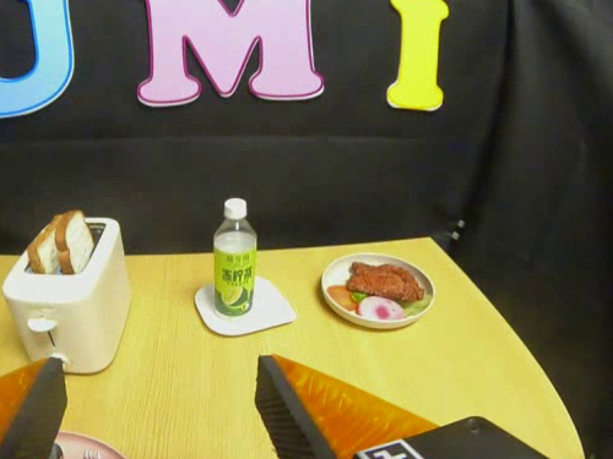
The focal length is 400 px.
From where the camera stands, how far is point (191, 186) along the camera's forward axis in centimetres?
74.8

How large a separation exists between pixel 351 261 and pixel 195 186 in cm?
34.0

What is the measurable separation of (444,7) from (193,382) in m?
0.934

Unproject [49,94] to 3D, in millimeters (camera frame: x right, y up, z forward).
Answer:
(-436, 280, 564)

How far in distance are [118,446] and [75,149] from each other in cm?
58.5

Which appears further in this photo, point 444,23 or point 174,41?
point 444,23

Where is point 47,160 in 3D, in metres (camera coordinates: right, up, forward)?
(-0.476, 0.149, 0.625)

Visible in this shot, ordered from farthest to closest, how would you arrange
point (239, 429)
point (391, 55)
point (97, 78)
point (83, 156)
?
point (391, 55)
point (83, 156)
point (97, 78)
point (239, 429)

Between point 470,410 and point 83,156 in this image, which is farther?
point 83,156

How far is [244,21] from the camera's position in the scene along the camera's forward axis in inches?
24.16

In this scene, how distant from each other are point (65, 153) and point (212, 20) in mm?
396

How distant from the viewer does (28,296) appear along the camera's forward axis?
0.369 meters

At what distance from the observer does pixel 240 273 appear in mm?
553

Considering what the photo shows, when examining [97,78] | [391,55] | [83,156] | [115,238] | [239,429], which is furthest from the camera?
[391,55]

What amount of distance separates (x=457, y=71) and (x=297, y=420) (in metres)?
0.922

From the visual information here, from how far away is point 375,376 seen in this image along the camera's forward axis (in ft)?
1.674

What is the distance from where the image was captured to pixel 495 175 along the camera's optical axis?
39.43 inches

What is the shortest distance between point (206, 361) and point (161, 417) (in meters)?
0.119

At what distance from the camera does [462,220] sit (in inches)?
41.40

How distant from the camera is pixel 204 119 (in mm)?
687

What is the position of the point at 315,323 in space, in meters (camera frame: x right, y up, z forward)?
(0.021, -0.165, 0.611)

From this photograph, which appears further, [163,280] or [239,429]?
[163,280]

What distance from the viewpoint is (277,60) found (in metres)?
0.670
